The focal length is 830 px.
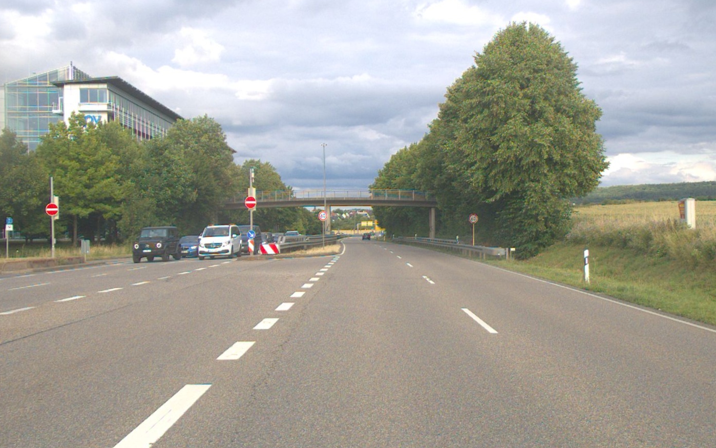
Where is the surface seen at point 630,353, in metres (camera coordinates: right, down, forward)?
(3.50, 1.58, 10.51)

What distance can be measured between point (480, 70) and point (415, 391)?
138 ft

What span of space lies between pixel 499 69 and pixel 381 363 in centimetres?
4023

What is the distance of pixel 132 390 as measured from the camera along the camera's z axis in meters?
8.11

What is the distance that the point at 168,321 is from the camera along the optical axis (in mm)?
14140

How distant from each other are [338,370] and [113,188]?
7334 centimetres

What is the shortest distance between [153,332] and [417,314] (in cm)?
507

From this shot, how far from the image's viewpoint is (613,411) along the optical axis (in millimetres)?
7046

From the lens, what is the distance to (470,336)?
475 inches

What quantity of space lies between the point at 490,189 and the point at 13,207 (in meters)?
33.7

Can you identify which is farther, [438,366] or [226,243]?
[226,243]

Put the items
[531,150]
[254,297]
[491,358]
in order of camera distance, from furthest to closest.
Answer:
[531,150]
[254,297]
[491,358]

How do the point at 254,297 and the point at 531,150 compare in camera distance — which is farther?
the point at 531,150

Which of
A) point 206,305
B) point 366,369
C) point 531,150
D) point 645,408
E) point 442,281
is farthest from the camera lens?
point 531,150

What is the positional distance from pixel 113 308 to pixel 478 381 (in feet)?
33.1

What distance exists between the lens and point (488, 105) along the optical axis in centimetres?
4793

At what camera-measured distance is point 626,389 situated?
8031mm

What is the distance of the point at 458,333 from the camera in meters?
12.4

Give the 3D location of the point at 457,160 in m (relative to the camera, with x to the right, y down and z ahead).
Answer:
(5.97, -3.67, 49.68)

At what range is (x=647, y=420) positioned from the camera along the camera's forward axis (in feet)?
22.0

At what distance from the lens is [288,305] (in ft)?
56.1

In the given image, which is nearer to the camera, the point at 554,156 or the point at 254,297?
the point at 254,297

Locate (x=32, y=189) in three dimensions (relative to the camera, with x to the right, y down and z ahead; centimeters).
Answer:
(-2288, -231, 5890)
